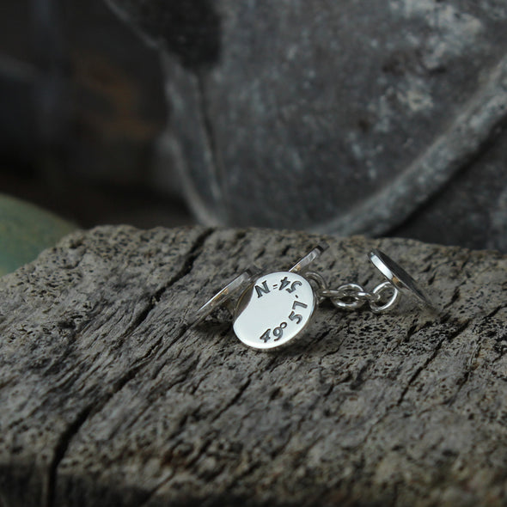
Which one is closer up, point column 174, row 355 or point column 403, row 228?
point column 174, row 355

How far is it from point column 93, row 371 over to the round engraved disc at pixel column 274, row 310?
around 1.4 inches

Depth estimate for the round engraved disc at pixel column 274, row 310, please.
around 7.3 inches

